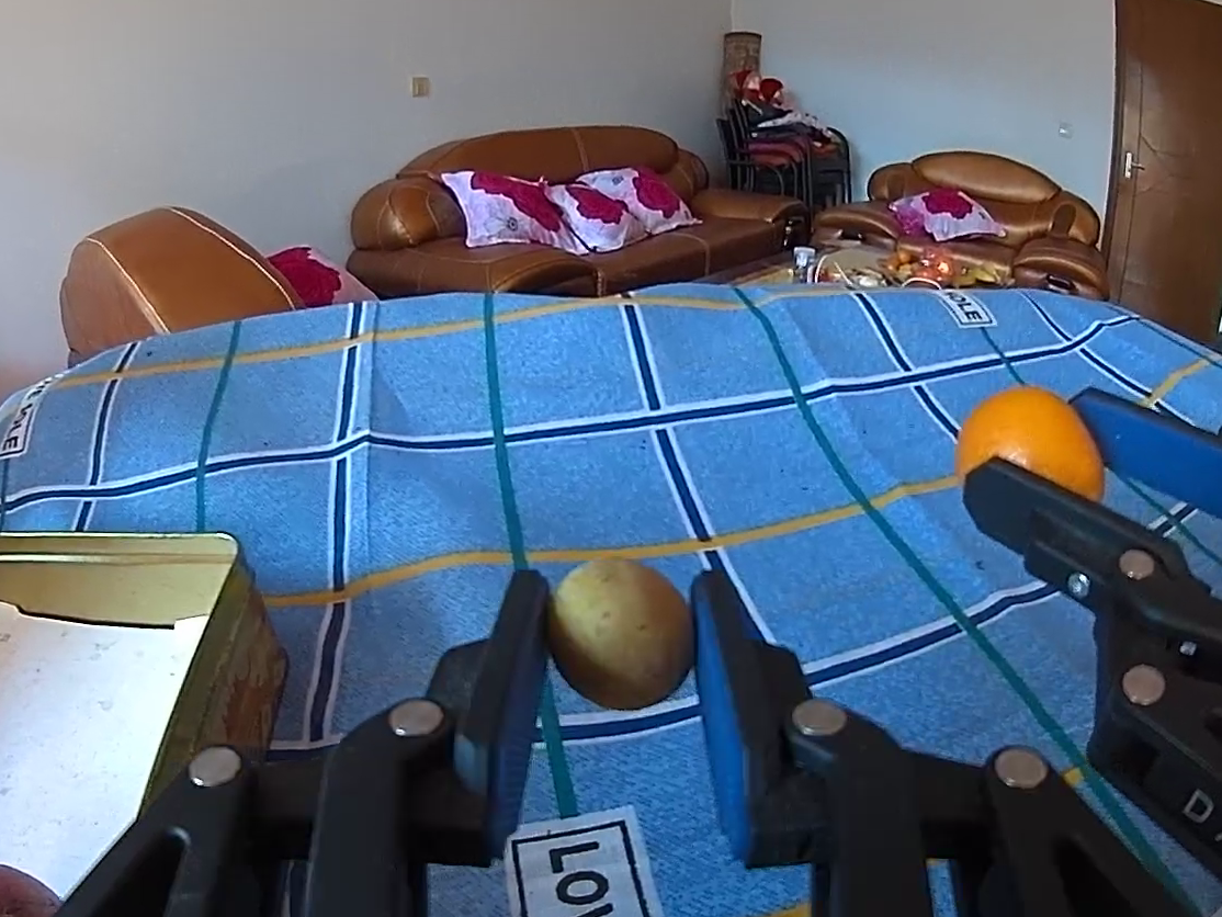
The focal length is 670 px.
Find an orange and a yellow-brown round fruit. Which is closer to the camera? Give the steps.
Orange: pixel (1025, 427), depth: about 13.1 cm
Yellow-brown round fruit: pixel (617, 630), depth: about 10.5 cm
Depths: 10.5 < 13.1
Closer: yellow-brown round fruit
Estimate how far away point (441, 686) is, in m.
0.087
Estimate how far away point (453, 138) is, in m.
2.740
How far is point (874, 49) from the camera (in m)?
3.500
